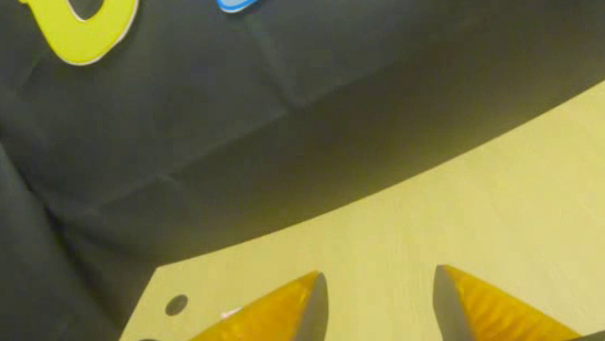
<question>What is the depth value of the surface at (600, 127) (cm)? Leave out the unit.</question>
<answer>32.0</answer>
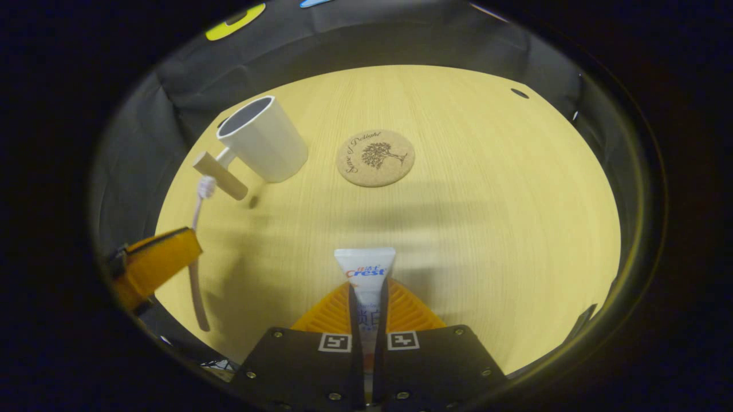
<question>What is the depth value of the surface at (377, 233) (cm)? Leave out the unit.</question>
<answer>14.9</answer>
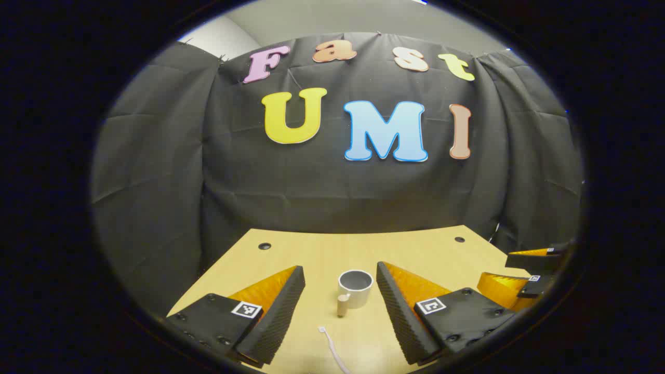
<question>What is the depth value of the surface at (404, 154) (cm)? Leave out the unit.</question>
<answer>71.1</answer>
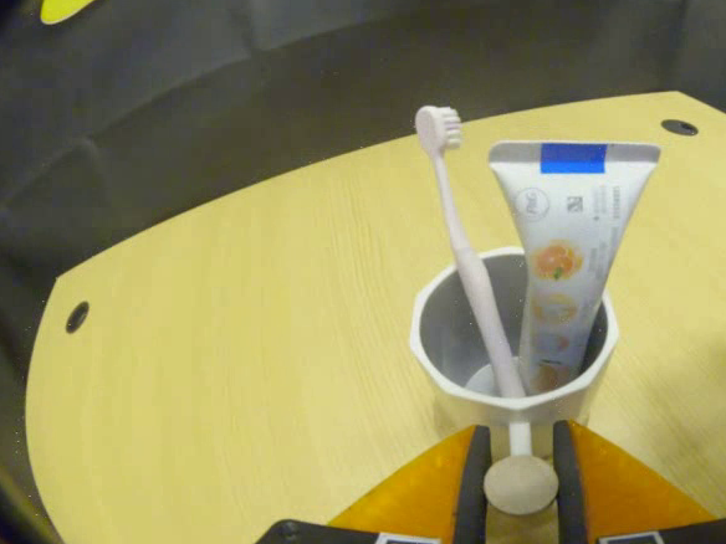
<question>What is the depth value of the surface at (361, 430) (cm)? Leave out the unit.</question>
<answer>26.3</answer>
